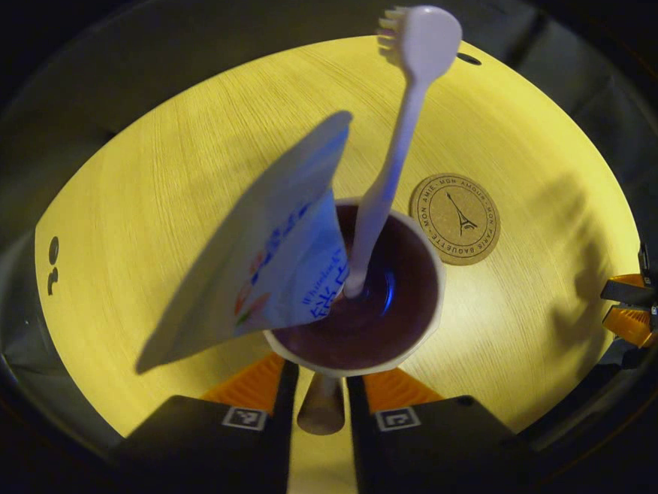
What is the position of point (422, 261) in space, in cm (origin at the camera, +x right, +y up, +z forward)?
(3.8, -0.7, 9.2)

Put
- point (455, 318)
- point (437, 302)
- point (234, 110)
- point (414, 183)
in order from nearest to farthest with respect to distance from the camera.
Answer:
1. point (437, 302)
2. point (455, 318)
3. point (414, 183)
4. point (234, 110)

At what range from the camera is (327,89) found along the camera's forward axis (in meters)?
0.227

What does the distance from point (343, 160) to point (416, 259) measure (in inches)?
5.85

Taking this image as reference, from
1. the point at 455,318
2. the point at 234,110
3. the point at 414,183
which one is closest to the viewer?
the point at 455,318

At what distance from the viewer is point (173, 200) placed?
204 mm

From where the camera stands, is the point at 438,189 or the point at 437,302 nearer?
the point at 437,302

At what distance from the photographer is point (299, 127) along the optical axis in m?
0.216

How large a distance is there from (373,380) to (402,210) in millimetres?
150

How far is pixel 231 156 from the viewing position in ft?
0.694

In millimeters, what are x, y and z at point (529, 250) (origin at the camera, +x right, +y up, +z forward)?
(204, -5, 181)

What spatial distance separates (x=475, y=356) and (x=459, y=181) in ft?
0.601

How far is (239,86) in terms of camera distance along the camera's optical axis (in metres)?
0.236

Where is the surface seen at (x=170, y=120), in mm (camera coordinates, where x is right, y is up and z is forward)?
(-213, 194, 230)

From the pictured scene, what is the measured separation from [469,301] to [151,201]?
1.093 ft

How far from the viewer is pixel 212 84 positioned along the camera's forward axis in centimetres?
24.1

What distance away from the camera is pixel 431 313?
0.274 feet

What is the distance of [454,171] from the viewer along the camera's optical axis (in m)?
0.200

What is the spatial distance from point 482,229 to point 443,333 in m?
0.109

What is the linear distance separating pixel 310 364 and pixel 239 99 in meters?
0.314

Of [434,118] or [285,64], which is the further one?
[285,64]

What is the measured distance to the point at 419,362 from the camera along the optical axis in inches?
6.62

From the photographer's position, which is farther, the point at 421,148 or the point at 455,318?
the point at 421,148
